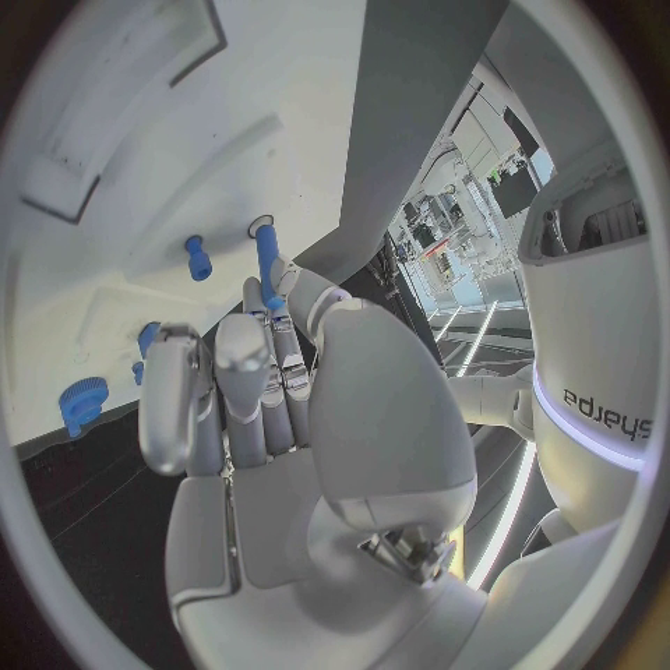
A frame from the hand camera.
- Determine whether the short blue peg at (x=198, y=256) or the long blue peg at (x=265, y=258) is closer to the camera.
= short blue peg
- depth of the point at (x=182, y=270)
In mm, please. Leave out the unit.
= 105
- Give the 3D distance separating the point at (x=388, y=205) and the long blue peg at (x=265, y=258). In mm, please. Leave out the unit.
= 249
- Say which is nearer to the lens: the point at (x=363, y=126) or the point at (x=388, y=205).
= point at (x=363, y=126)
